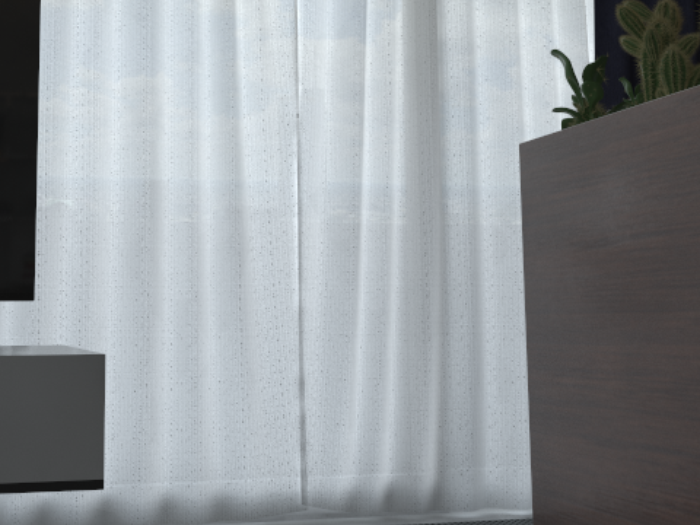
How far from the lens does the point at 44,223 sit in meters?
3.44

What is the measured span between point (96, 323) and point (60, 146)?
1.61 ft

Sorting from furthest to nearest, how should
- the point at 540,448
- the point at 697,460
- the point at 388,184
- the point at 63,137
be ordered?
the point at 388,184 > the point at 63,137 > the point at 540,448 > the point at 697,460

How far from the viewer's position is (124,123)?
3.57 meters

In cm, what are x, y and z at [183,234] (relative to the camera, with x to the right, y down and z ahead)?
(-47, -8, 358)

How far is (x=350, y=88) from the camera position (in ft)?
12.1

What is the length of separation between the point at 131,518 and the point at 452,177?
1328mm

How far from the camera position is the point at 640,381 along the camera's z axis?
8.40 ft

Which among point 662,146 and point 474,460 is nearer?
point 662,146

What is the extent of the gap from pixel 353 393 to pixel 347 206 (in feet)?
1.72

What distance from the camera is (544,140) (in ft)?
9.68

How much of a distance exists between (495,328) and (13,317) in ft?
4.55

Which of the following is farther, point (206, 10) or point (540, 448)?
point (206, 10)

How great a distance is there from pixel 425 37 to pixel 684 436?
1.72 m

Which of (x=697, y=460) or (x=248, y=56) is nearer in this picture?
(x=697, y=460)

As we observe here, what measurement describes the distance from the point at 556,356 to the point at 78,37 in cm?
160

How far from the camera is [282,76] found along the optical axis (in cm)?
368

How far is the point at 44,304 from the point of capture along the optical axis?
3.44 meters

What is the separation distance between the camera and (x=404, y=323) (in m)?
3.78

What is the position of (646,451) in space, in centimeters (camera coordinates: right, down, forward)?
(57, 36, 255)

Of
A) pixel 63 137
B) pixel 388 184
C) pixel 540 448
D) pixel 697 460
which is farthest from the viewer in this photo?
pixel 388 184

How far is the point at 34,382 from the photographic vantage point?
77.1 inches

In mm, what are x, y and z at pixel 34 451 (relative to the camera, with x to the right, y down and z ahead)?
(-474, 281, 1955)
